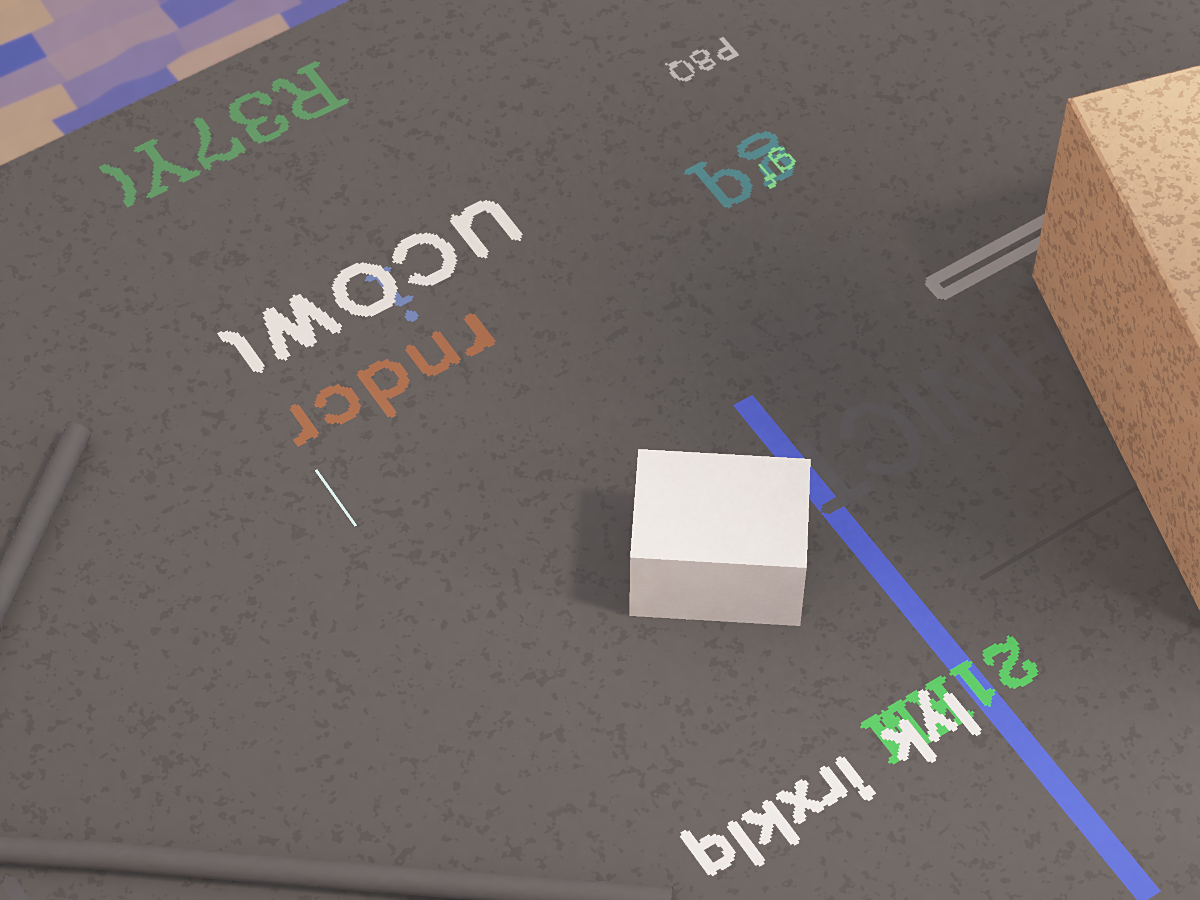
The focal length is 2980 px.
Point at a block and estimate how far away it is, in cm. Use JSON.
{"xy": [719, 537], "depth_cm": 65.4}
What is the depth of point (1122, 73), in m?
0.76
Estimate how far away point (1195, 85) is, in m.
0.67
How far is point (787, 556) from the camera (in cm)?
65.1
